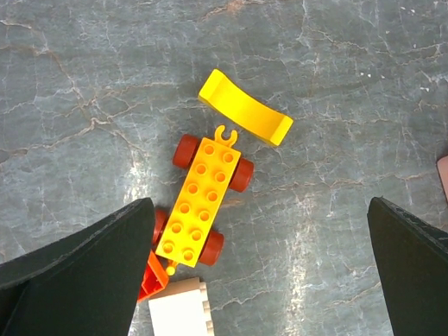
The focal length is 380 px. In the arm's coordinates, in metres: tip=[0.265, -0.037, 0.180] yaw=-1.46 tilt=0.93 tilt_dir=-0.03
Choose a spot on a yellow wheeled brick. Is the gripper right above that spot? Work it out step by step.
Yellow wheeled brick: pixel (205, 193)
Spot straight below the gripper: (228, 189)
Error right in the picture ≈ -0.018 m
Error up in the picture ≈ -0.002 m
Picture right, in the arm's axes = (cos(yaw), sin(yaw)) = (cos(-1.46), sin(-1.46)) = (0.111, -0.994)
Picture up, in the arm's axes = (-sin(yaw), cos(yaw)) = (0.994, 0.111)
Move = error right × picture right + error up × picture up = -0.018 × (0.111, -0.994) + (-0.002) × (0.994, 0.111) = (-0.004, 0.018) m
Target = tip + move = (0.265, -0.037) + (-0.004, 0.018) = (0.261, -0.019) m
Length of the move = √((-0.004)² + 0.018²) = 0.018 m
Lined up (within 0.02 m)? 0.018 < 0.02, so yes
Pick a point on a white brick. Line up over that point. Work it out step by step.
White brick: pixel (182, 327)
Spot straight below the gripper: (228, 189)
Error right in the picture ≈ -0.036 m
Error up in the picture ≈ -0.102 m
Picture right, in the arm's axes = (cos(yaw), sin(yaw)) = (cos(-1.46), sin(-1.46)) = (0.111, -0.994)
Picture up, in the arm's axes = (-sin(yaw), cos(yaw)) = (0.994, 0.111)
Move = error right × picture right + error up × picture up = -0.036 × (0.111, -0.994) + (-0.102) × (0.994, 0.111) = (-0.105, 0.024) m
Target = tip + move = (0.265, -0.037) + (-0.105, 0.024) = (0.160, -0.013) m
Length of the move = √((-0.105)² + 0.024²) = 0.108 m
Already lined up (within 0.02 m)? 0.108 ≥ 0.02, so no
